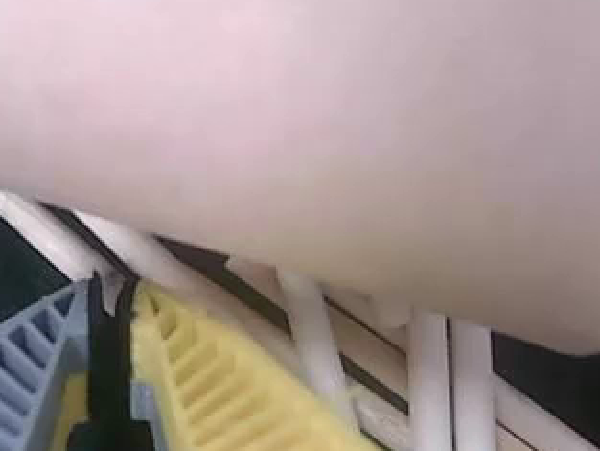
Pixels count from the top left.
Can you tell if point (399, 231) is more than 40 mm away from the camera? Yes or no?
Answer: yes
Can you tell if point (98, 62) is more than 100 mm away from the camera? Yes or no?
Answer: no
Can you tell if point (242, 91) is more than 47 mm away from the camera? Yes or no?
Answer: yes
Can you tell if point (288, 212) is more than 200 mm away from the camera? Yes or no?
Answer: no
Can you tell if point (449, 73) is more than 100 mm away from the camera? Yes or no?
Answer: no
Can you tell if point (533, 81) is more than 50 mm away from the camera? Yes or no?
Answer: yes
